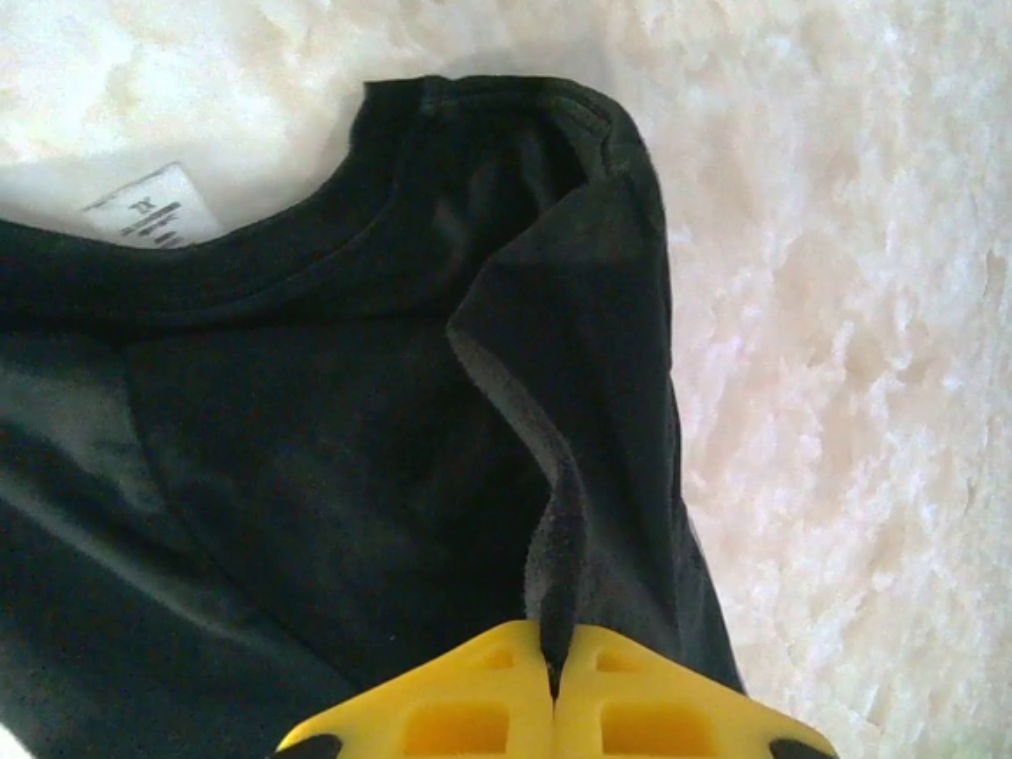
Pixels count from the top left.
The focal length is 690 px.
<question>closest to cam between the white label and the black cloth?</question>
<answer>white label</answer>
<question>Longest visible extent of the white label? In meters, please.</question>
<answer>0.028</answer>
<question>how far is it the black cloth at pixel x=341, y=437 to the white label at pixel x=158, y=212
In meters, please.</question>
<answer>0.086</answer>
